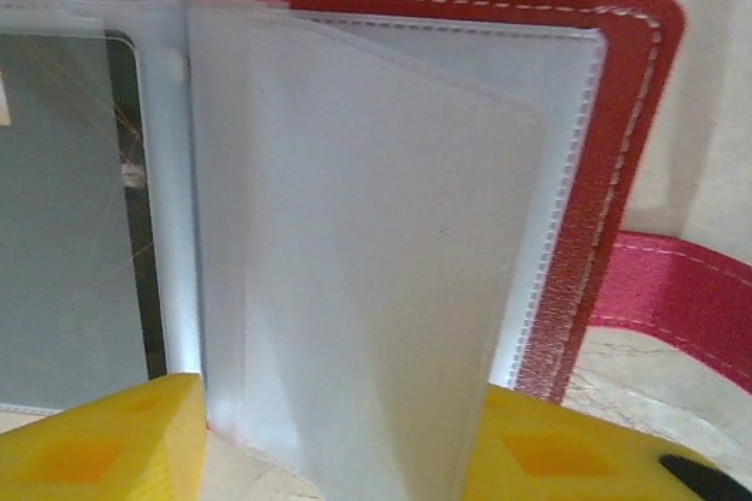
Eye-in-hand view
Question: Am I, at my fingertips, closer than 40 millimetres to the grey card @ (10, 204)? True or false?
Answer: false

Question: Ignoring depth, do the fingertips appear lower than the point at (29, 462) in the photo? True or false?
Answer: false

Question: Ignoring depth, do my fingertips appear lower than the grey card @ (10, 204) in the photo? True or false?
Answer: true

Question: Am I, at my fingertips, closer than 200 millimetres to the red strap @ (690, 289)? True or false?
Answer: true

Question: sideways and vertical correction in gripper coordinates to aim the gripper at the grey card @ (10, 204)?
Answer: 57 millimetres left, 24 millimetres up

